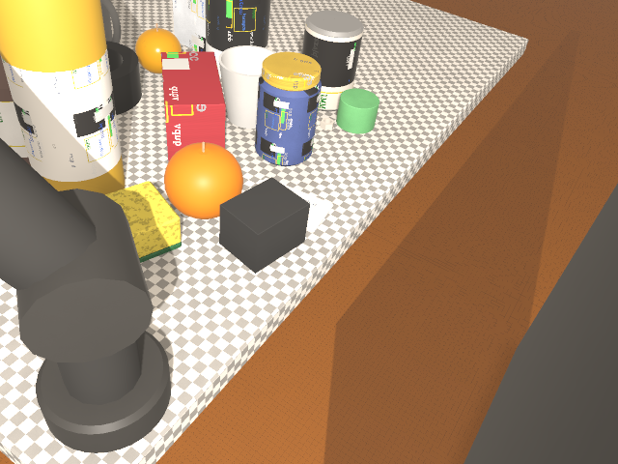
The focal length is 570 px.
* **the cylinder at pixel 357,110 vs the block at pixel 263,223 farther:** cylinder
* **nearest pick (the spot at pixel 61,132, the cup at pixel 240,84):** spot at pixel 61,132
* **depth offset the jar at pixel 287,108 relative to the spot at pixel 590,426 (m):** 0.229
* **direct distance the cup at pixel 240,84–the spot at pixel 64,427 (m):** 0.427
* **measured depth of the spot at pixel 64,427 (m):** 0.375
